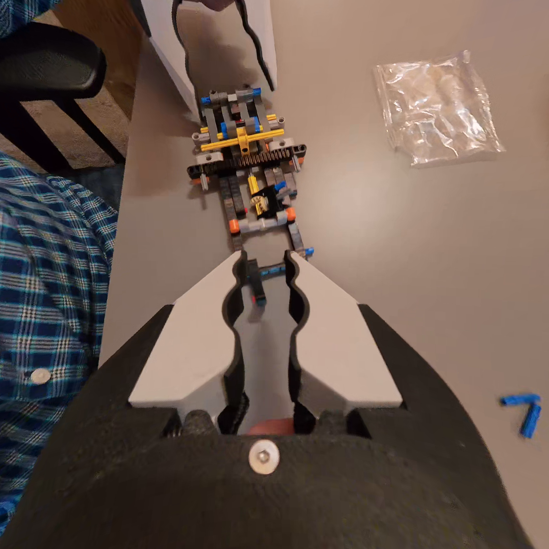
| pixel [420, 137] range from camera | 242 mm |
| lens-to-pixel [173, 19] distance | 196 mm |
| estimated depth of pixel [544, 534] | 171 mm |
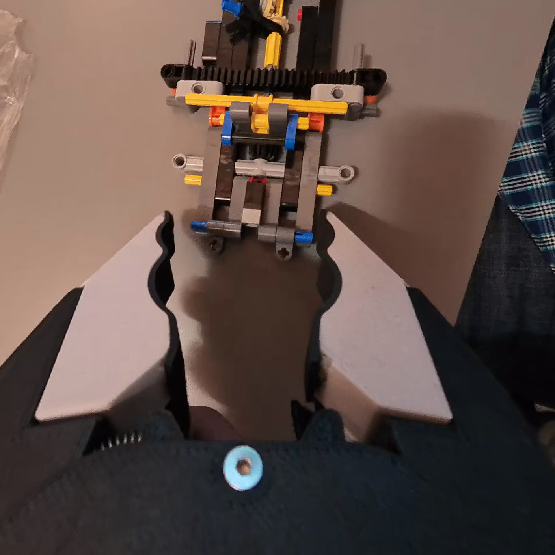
| pixel [424, 21] range from camera | 158 mm |
| lens-to-pixel [66, 201] distance | 153 mm |
| estimated depth of pixel [448, 135] | 160 mm |
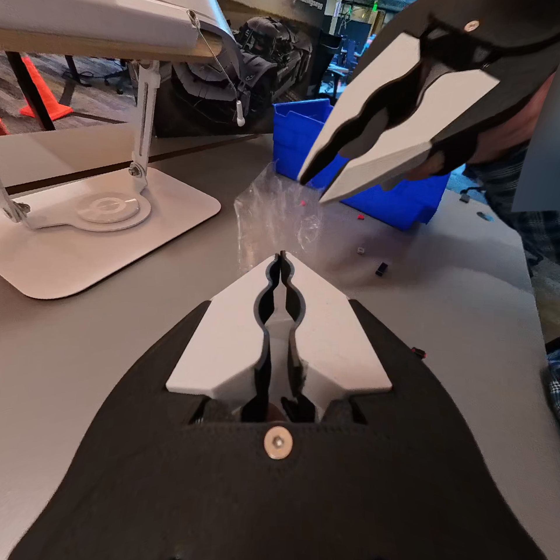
| pixel [349, 37] range from camera | 4648 mm |
| lens-to-pixel [256, 18] distance | 429 mm |
| estimated depth of pixel [437, 365] | 218 mm |
